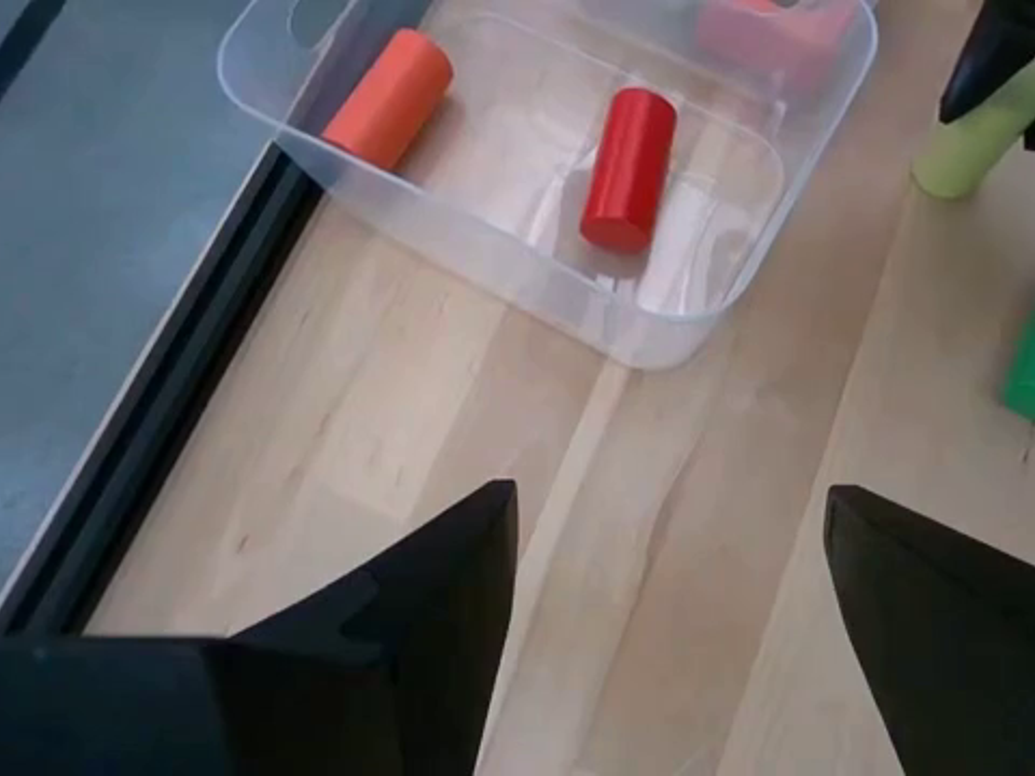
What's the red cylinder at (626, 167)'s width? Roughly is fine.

29 mm.

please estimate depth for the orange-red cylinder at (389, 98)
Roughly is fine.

287 mm.

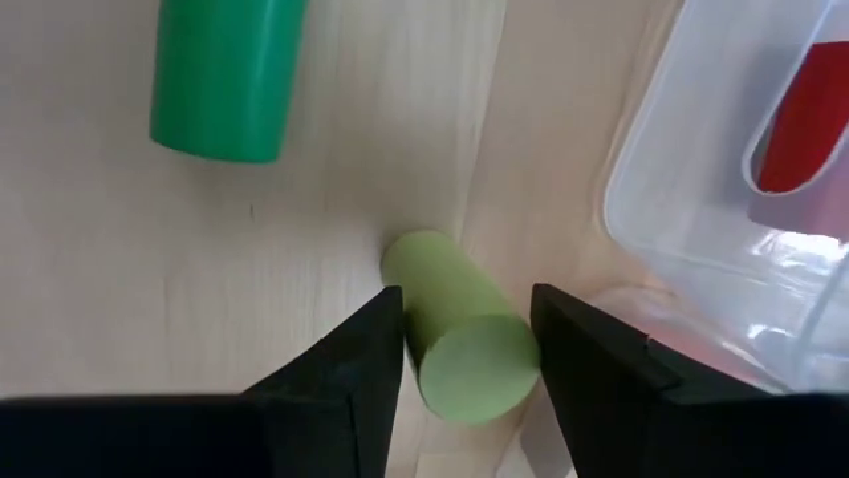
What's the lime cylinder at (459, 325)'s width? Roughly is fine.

24 mm.

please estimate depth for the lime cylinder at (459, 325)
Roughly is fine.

91 mm.

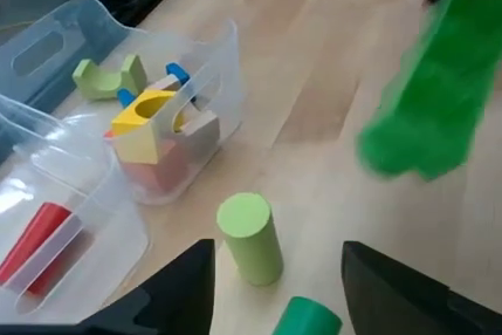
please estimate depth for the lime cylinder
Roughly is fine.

194 mm.

